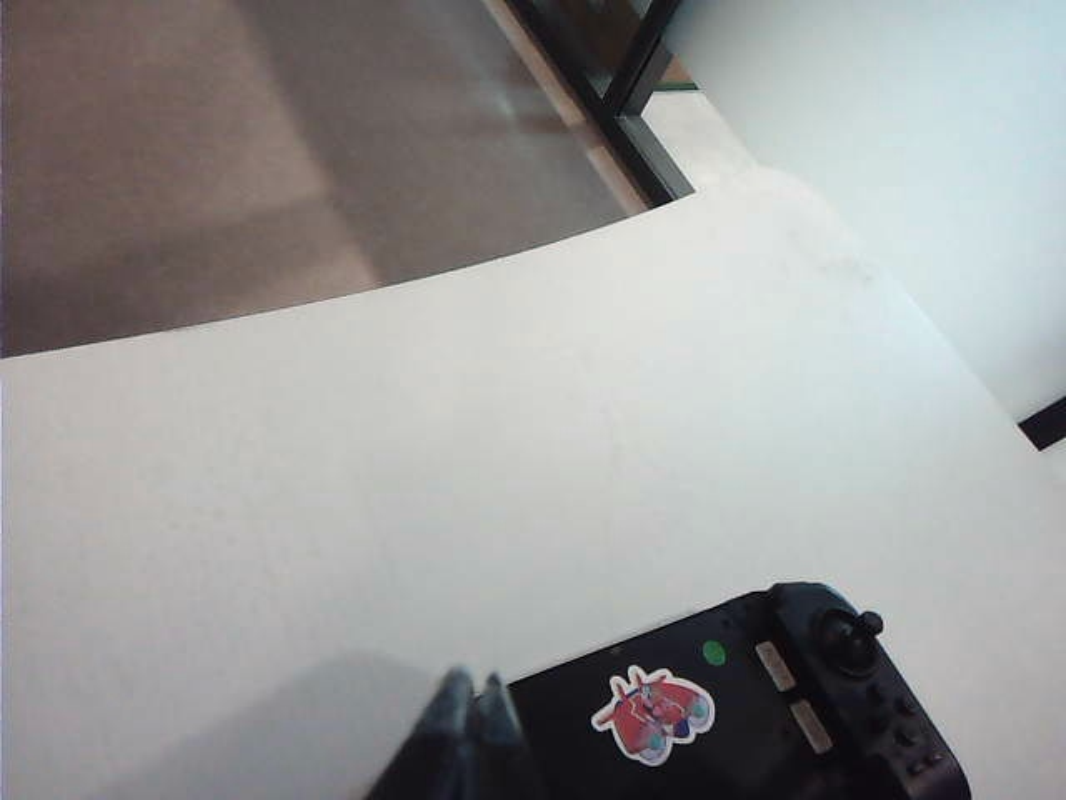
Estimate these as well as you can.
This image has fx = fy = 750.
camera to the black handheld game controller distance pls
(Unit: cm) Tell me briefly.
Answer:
The camera is separated from the black handheld game controller by 31.2 cm.
